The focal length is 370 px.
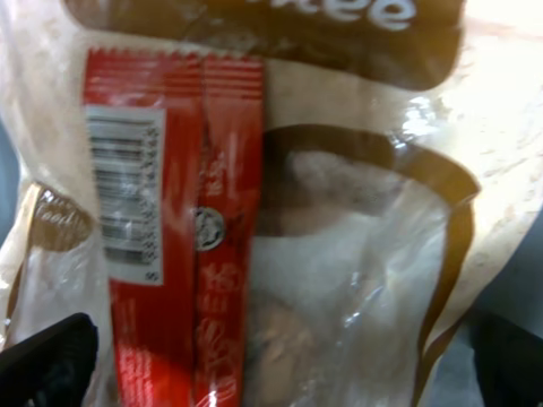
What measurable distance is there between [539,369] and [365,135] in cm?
5.8

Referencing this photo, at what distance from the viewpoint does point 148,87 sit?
6.9cm

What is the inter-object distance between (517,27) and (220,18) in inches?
2.28

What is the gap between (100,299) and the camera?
3.93 inches

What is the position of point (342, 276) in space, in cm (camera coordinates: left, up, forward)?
(-1.6, -1.7, 8.4)

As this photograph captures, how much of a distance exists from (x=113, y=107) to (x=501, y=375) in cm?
10.2

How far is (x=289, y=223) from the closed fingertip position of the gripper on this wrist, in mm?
32

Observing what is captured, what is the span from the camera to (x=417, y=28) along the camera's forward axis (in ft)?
0.229

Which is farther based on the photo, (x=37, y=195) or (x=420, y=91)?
(x=37, y=195)

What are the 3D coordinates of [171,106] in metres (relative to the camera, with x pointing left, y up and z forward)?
(0.019, 0.018, 0.069)

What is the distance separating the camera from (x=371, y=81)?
2.96 inches

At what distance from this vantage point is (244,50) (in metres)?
0.075

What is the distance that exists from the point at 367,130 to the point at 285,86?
0.019m

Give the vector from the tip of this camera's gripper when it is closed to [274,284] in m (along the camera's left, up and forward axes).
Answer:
(0.001, 0.015, -0.009)

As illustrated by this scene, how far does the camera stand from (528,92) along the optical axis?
0.242 feet

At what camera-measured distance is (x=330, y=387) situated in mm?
90

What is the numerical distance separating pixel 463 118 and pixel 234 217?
5.2 centimetres

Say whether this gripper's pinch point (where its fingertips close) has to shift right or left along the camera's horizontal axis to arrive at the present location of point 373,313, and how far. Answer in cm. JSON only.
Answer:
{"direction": "right", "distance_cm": 2.2}

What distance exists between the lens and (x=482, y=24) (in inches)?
2.70

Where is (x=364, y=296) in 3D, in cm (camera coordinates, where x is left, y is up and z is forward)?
(-2.2, -2.2, 8.5)

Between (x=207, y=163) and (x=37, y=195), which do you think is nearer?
(x=207, y=163)

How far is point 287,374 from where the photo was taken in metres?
0.090

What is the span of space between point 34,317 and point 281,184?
8.1 centimetres

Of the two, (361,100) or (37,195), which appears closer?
(361,100)
